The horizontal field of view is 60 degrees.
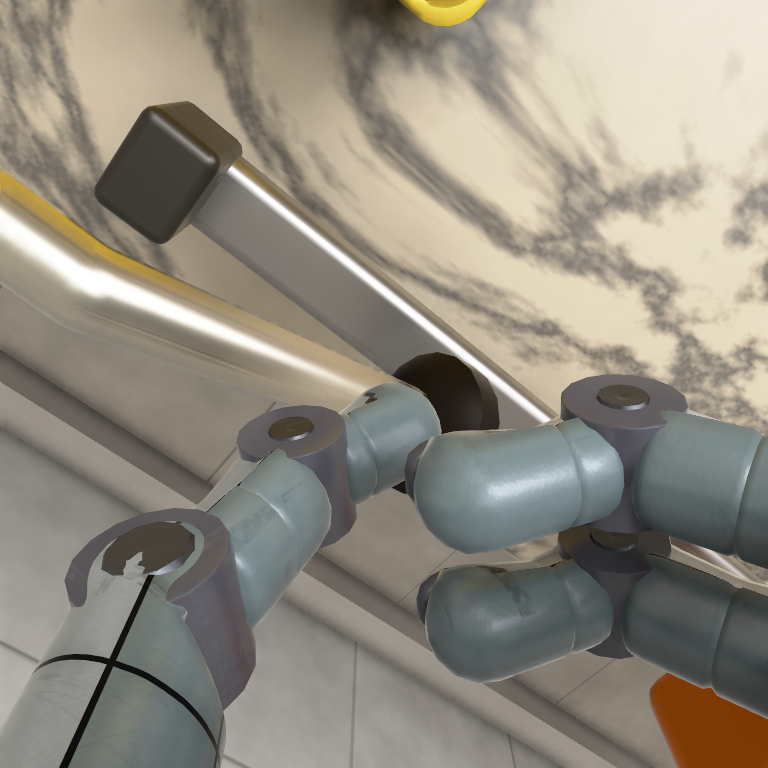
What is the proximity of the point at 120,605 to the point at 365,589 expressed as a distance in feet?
4.643

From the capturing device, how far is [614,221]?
26.3 cm

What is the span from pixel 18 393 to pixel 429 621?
1241 millimetres

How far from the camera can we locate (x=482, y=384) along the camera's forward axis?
6.86 inches

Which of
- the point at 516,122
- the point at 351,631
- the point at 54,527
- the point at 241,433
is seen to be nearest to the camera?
the point at 241,433

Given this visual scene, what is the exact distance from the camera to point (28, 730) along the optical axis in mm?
60

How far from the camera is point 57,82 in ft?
0.789

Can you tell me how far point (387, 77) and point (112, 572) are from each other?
0.213 meters

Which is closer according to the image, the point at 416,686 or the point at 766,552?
the point at 766,552

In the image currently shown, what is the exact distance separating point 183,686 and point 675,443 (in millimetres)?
61

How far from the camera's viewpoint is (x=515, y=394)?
234 millimetres

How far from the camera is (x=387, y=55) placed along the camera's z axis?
238 mm

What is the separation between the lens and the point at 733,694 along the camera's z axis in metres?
0.085

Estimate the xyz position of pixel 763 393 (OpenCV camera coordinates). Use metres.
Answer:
(0.169, 0.004, 0.296)

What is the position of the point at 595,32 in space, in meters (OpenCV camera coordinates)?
(0.075, -0.125, 0.235)

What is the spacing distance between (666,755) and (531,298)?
6.037ft

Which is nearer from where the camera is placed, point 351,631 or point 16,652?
point 16,652

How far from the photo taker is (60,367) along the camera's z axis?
122.2 centimetres

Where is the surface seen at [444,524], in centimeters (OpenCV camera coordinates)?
(0.7, 1.7, 8.0)

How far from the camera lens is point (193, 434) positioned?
128.4 centimetres

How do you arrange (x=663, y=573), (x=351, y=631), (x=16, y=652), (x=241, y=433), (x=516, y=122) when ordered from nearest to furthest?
1. (x=663, y=573)
2. (x=241, y=433)
3. (x=516, y=122)
4. (x=16, y=652)
5. (x=351, y=631)

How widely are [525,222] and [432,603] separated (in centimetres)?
20.0

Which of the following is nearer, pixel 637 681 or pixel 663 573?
pixel 663 573
